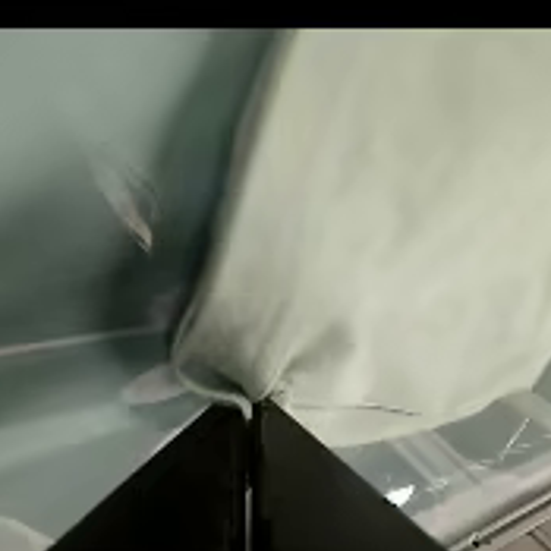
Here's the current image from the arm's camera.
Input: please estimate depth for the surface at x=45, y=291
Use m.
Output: About 0.126 m
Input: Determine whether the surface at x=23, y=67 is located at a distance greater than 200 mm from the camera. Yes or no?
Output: No
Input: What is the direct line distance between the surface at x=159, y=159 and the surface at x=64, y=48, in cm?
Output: About 2.6 cm
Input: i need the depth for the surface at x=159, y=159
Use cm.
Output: About 12.4 cm
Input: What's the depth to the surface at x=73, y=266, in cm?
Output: About 12.6 cm
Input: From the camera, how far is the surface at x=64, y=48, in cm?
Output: About 10.3 cm
